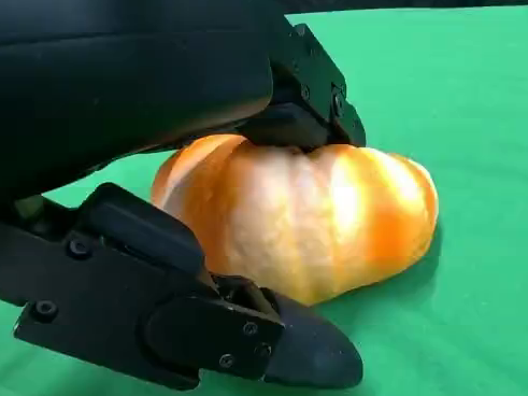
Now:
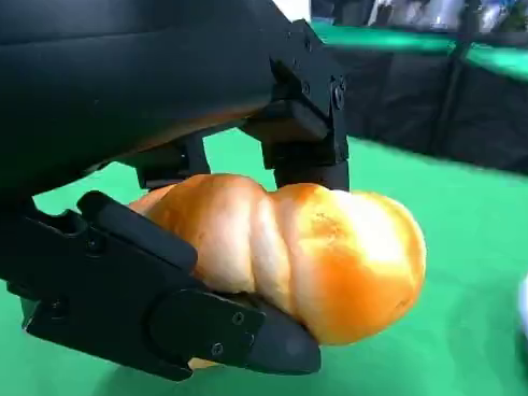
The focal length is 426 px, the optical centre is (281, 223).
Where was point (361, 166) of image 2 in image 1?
[396, 30]
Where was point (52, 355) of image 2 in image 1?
hidden
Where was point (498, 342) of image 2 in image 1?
out of view
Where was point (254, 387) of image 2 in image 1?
hidden
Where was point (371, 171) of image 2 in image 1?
[408, 33]
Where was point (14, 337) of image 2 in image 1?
hidden
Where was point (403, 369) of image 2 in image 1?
[495, 207]
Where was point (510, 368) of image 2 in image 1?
out of view
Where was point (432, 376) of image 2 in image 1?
out of view
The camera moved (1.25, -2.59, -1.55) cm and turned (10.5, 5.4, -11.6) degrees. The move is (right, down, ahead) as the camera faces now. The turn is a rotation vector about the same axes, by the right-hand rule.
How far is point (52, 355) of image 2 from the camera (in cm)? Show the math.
Same point in image 1: hidden, so can't triangulate
Estimated depth ≈ 19.0 cm
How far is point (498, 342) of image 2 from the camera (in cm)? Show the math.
Same point in image 1: out of view, so can't triangulate
Estimated depth ≈ 21.8 cm
